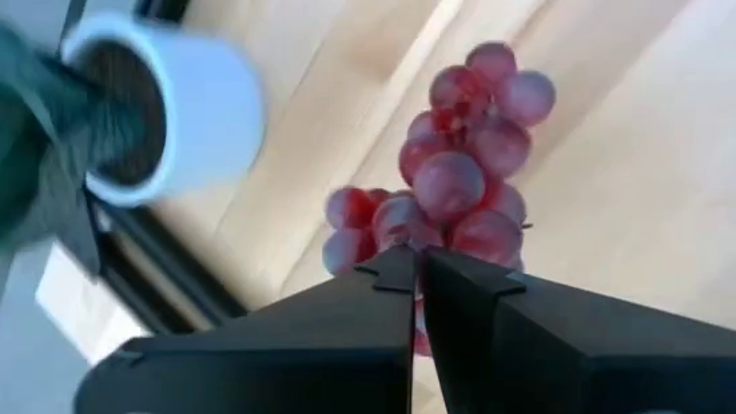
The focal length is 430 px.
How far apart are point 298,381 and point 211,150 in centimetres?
21.3

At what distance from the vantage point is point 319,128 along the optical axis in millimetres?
249

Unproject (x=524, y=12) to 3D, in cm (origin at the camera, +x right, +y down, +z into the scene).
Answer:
(7.2, -9.0, 19.5)

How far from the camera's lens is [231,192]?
0.285 meters

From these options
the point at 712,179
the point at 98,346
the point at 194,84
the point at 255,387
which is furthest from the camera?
the point at 98,346

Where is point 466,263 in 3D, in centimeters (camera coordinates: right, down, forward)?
(1.9, 1.1, 8.2)

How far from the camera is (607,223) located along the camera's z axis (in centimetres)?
19.9

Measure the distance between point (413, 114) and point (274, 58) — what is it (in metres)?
0.091

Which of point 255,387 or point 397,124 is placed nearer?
point 255,387

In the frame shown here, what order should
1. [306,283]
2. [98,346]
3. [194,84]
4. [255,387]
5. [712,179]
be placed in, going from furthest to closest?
[98,346]
[306,283]
[194,84]
[712,179]
[255,387]

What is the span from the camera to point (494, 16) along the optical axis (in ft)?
0.659

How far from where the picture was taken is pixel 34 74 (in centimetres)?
20.3

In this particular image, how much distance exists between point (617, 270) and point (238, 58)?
0.765 ft

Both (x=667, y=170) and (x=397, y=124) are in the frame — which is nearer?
(x=667, y=170)

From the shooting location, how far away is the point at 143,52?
204 mm

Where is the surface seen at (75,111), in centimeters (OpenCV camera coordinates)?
(-14.4, -4.7, 21.3)

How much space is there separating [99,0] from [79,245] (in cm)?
17.3

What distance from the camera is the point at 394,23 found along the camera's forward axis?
22.0cm

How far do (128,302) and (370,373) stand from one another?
329mm

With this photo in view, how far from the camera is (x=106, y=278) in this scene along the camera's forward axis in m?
0.317

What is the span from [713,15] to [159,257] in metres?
0.330

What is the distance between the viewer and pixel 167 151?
0.207m

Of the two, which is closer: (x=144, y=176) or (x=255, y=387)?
(x=255, y=387)
